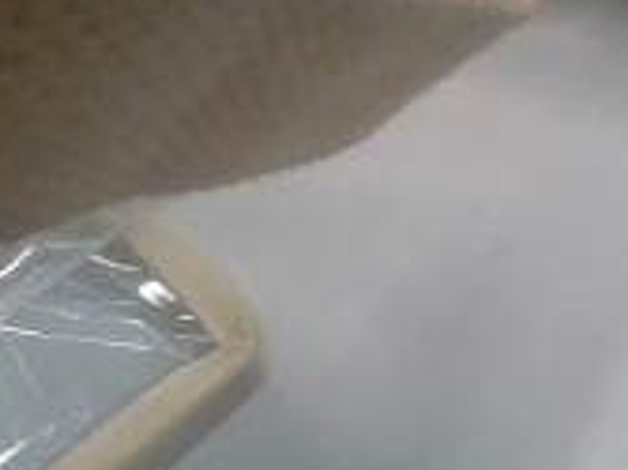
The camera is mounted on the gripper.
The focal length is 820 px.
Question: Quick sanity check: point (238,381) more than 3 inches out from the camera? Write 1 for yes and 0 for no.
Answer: 1

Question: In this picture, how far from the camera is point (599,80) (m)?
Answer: 0.302 meters.

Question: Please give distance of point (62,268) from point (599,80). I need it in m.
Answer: 0.211 meters.

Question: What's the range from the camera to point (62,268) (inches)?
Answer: 6.8 inches.

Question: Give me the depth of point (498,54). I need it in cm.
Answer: 29.9 centimeters.

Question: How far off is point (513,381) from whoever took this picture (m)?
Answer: 0.198 meters.

